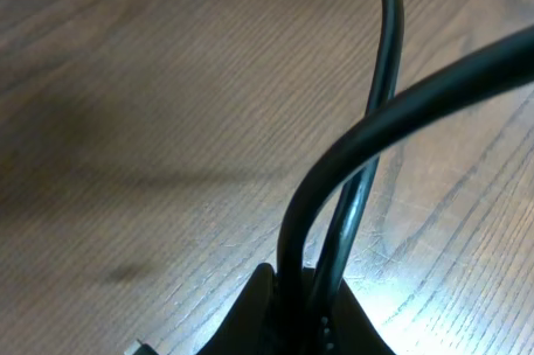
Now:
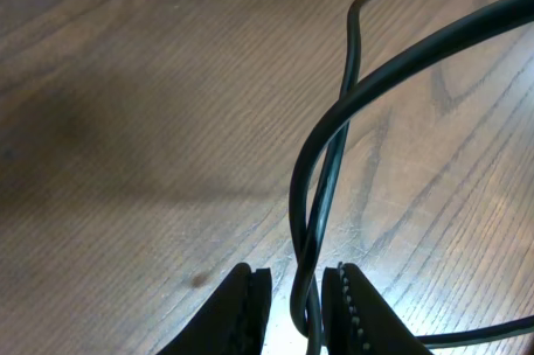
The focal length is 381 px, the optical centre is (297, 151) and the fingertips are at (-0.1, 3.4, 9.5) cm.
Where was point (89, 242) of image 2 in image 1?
[99, 246]
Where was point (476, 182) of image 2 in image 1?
[504, 184]
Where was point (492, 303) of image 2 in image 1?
[520, 312]
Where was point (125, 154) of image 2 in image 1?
[137, 154]
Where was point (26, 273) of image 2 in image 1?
[34, 279]
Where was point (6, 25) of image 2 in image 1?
[13, 16]
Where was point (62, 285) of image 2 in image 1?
[72, 291]
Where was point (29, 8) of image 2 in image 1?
out of view
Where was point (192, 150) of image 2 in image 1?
[206, 149]
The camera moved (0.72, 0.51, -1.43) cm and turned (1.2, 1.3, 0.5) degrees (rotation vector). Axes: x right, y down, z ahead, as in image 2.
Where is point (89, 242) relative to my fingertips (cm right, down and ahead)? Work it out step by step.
Same point in image 1: (99, 246)
Lens distortion: small
Without the rotation = (99, 246) rotated by (-1.2, -1.3, -0.5) degrees = (88, 258)
Parallax in y = 258 − 242 = 16 px
Pixels from centre = 258 − 151 = 107 px
Depth = (focal length × move down − pixels from centre × move ahead) / parallax = (381 × 0.51 − 107 × (-1.43)) / 16 = (194.31 − (-153.01)) / 16 = 347.32 / 16 = 21.7 cm
Right of the camera ≈ -12.0 cm
Down from the camera ≈ 5.2 cm
Offset = (right, down, depth) − fingertips = (-12.0, 5.2, 21.7) − (-0.1, 3.4, 9.5) = (-11.9, 1.8, 12.2) cm
Between the fingers? no
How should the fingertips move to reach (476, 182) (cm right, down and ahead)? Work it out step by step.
Same point in image 1: (504, 184)
Lens distortion: small
Without the rotation = (504, 184) rotated by (-1.2, -1.3, -0.5) degrees = (494, 190)
Parallax in x = 494 − 476 = 18 px
Pixels from centre = 494 − 297 = 197 px
Depth = (focal length × move right − pixels from centre × move ahead) / parallax = (381 × 0.72 − 197 × (-1.43)) / 18 = (274.32 − (-281.71)) / 18 = 556.03 / 18 = 30.9 cm
Right of the camera = (x − centre x) × depth / focal length = (476 − 297) × 30.9 / 381 = 14.5 cm
Down from the camera = (y − centre y) × depth / focal length = (182 − 151) × 30.9 / 381 = 2.5 cm
Offset = (right, down, depth) − fingertips = (14.5, 2.5, 30.9) − (-0.1, 3.4, 9.5) = (14.6, -0.9, 21.4) cm
Between the fingers? no
